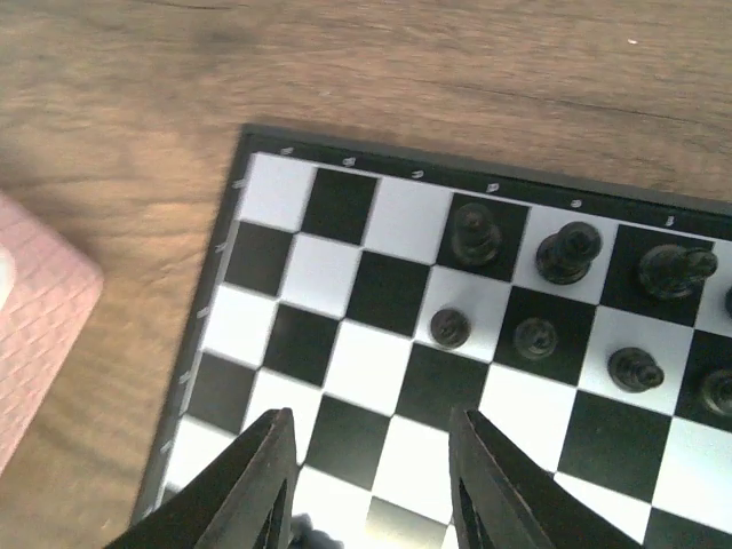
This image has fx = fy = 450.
> How far is the pink tray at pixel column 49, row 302 laterally from where the fingertips are? (in cm) A rough figure will do. Answer in JSON. Count left as positive.
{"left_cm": 16}
> Identify whether the black pawn at pixel column 634, row 371 is left or right of the gripper in the image. Answer in JSON.
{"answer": "right"}
> Can you tell me the distance from the gripper's fingers to the board at pixel column 332, row 268? (in cm) A rough figure will do. Answer in JSON.
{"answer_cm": 11}
